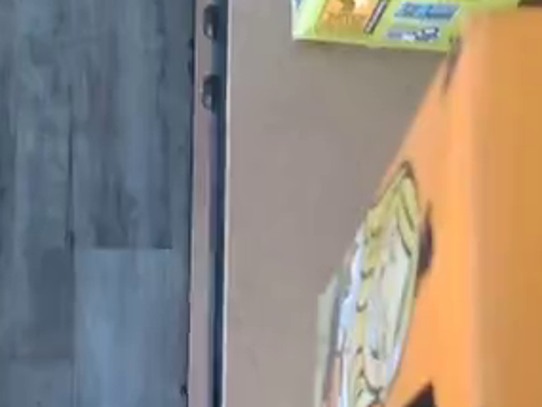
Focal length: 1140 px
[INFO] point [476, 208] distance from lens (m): 0.121
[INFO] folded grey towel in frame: NO.
